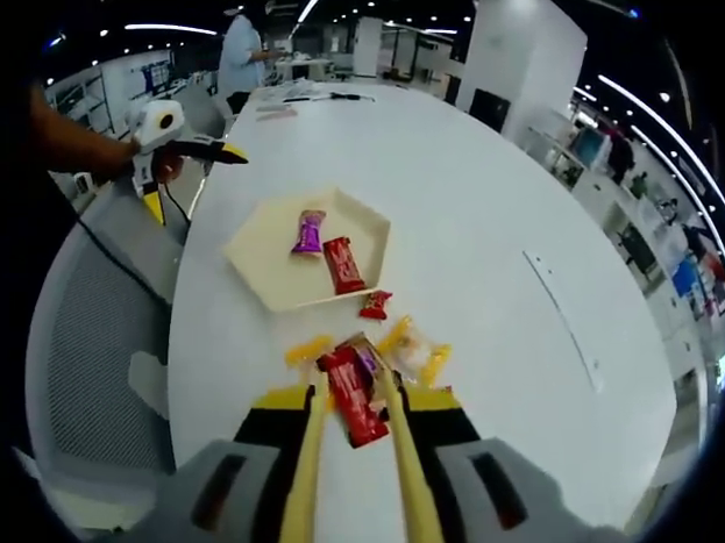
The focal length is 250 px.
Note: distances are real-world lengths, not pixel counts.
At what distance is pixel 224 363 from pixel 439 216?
0.40m

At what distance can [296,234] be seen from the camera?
1.107ft

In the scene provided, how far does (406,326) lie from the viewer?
10.26 inches

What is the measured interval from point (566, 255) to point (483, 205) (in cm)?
23.3

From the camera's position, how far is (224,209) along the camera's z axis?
1.207ft

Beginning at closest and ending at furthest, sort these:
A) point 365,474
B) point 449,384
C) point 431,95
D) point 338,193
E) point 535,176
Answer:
1. point 365,474
2. point 449,384
3. point 338,193
4. point 535,176
5. point 431,95

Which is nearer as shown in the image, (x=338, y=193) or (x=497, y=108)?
(x=338, y=193)

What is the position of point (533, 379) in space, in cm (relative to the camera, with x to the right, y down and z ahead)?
(22.5, 13.9, 23.9)

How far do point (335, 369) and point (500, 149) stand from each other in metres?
0.98

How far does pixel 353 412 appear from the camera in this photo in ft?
0.63

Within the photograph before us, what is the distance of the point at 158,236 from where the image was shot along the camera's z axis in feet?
0.94

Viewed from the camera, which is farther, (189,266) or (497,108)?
(497,108)

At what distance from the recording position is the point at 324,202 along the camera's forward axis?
0.37m

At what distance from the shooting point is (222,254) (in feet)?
1.02

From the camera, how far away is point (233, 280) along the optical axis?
0.28 m

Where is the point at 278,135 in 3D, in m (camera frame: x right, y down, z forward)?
(-0.231, -0.383, 0.580)

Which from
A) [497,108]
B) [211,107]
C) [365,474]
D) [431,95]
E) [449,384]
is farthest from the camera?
[497,108]

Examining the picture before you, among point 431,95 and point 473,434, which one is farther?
point 431,95

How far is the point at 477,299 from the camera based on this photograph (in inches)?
12.19

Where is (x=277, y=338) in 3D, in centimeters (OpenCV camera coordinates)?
(-9.2, 7.3, 24.8)

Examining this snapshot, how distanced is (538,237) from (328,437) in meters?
0.53

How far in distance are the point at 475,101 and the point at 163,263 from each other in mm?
2944

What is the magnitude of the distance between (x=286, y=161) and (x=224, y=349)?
1.365ft
